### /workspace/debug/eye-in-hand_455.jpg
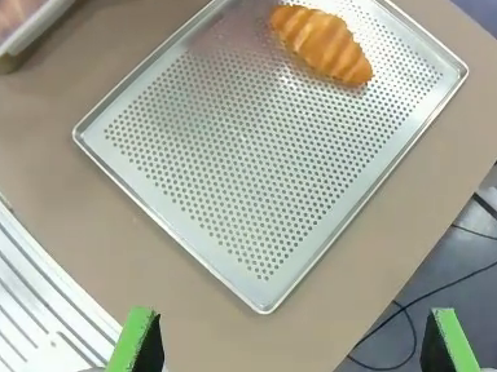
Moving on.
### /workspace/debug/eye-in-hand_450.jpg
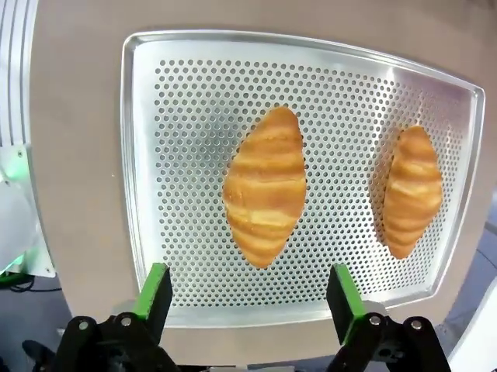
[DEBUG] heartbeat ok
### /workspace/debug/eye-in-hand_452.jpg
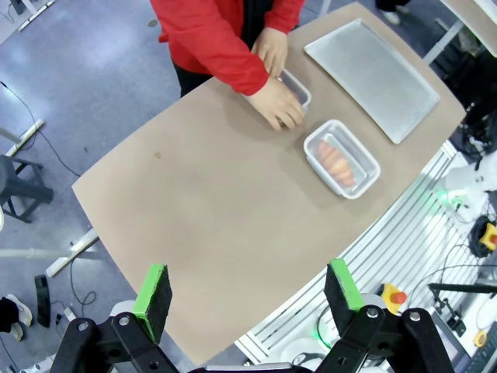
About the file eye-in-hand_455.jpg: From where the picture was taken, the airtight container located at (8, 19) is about 53.3cm away.
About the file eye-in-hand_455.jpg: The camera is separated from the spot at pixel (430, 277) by 139.6cm.
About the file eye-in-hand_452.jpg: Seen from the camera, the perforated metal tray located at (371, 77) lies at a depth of 78.8cm.
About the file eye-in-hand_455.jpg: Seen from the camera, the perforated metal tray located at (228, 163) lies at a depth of 52.9cm.
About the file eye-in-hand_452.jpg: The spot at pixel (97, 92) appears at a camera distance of 171.3cm.
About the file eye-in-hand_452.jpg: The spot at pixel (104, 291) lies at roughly 143.7cm from the camera.
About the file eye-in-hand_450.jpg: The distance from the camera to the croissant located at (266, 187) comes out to 21.6cm.
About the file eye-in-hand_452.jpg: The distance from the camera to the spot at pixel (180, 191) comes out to 69.1cm.
